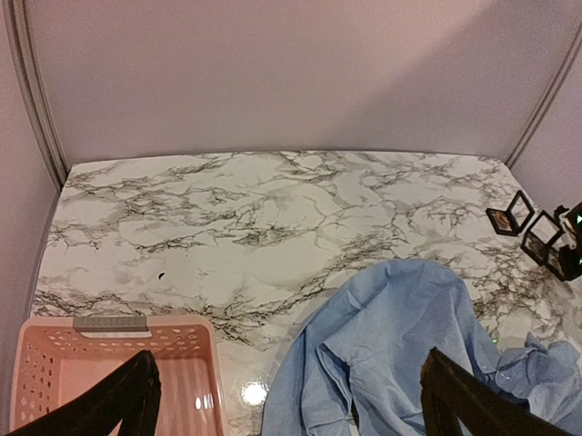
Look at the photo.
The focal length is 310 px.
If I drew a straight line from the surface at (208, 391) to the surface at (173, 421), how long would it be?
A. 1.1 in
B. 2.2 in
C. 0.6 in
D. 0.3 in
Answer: B
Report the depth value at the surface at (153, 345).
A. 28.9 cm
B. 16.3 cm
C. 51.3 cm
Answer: A
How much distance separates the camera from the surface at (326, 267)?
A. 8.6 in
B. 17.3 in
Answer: B
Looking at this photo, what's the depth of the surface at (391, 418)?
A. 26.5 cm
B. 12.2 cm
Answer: A
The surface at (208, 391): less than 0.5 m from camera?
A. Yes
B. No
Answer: A
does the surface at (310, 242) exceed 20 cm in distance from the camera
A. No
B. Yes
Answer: B
